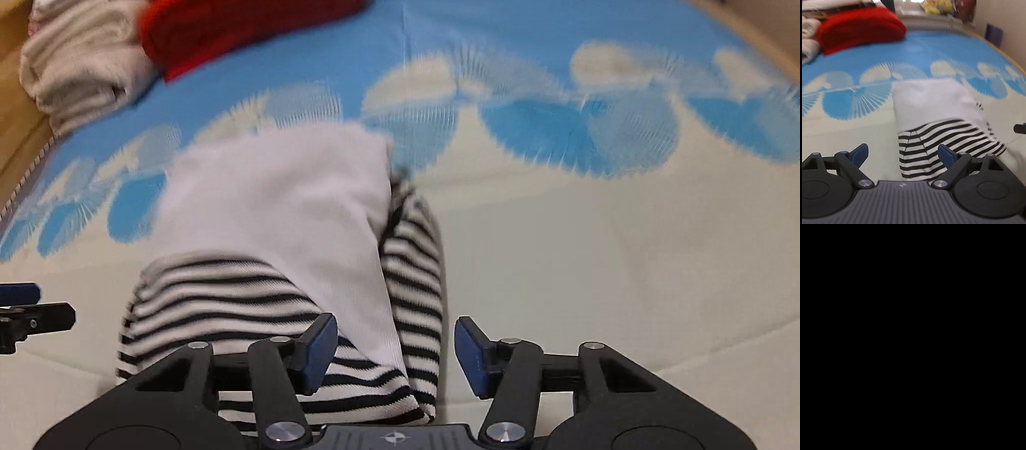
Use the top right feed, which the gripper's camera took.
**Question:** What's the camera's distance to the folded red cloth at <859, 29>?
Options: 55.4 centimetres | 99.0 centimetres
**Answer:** 55.4 centimetres

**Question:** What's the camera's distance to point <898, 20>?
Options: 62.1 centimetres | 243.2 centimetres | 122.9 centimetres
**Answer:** 62.1 centimetres

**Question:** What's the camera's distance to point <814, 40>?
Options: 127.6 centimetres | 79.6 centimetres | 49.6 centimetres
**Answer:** 49.6 centimetres

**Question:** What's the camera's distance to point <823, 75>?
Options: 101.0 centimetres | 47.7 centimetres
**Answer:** 47.7 centimetres

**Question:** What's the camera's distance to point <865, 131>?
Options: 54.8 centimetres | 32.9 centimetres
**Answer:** 32.9 centimetres

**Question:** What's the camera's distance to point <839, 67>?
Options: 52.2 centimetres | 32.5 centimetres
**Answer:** 52.2 centimetres

